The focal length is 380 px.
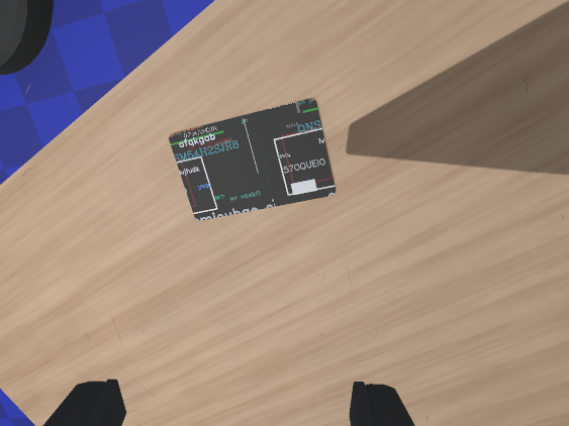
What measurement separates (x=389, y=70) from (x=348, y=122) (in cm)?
3.2

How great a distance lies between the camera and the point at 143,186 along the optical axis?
230mm

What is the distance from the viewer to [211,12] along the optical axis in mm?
190

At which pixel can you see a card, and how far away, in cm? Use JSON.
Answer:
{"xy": [255, 161], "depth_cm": 21.3}

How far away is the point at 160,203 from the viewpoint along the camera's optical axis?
0.762 feet

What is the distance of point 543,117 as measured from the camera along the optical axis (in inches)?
7.34

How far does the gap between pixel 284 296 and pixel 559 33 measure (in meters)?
0.193

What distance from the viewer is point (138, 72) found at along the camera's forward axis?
0.206 metres

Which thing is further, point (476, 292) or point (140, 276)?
point (140, 276)

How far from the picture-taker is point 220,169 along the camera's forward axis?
218mm

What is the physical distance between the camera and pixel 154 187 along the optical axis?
0.751 ft

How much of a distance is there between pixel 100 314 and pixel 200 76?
0.181m

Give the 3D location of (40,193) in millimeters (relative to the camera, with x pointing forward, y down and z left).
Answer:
(242, -13, 157)

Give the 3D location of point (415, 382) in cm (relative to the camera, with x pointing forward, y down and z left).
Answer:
(25.0, 10.7, -8.3)

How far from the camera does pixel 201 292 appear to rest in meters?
0.250

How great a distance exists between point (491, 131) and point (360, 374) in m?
0.166

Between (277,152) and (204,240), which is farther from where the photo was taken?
(204,240)

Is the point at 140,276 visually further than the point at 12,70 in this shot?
Yes
